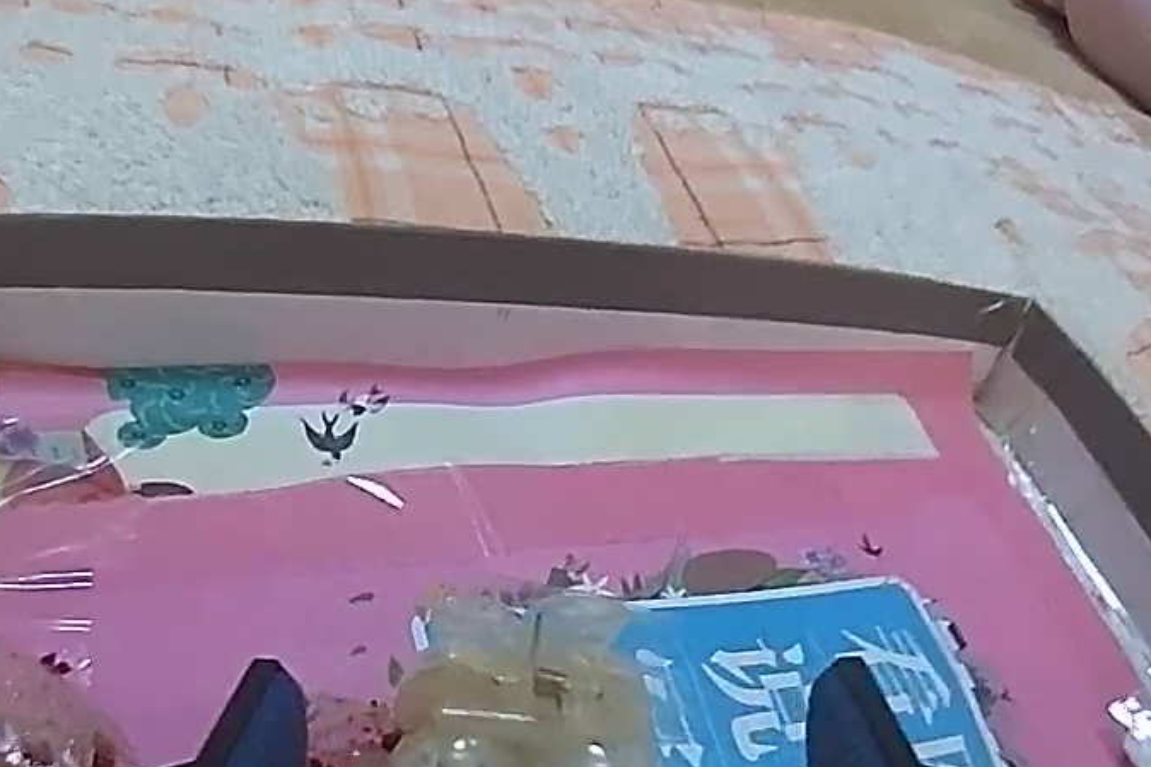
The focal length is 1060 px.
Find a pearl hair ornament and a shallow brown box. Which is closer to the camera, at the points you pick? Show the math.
Pearl hair ornament: pixel (528, 735), depth ≈ 15.9 cm
Shallow brown box: pixel (1115, 453), depth ≈ 27.1 cm
Depths: 15.9 < 27.1
Answer: pearl hair ornament
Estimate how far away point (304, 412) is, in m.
0.23
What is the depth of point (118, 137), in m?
0.29
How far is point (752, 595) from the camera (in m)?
0.23
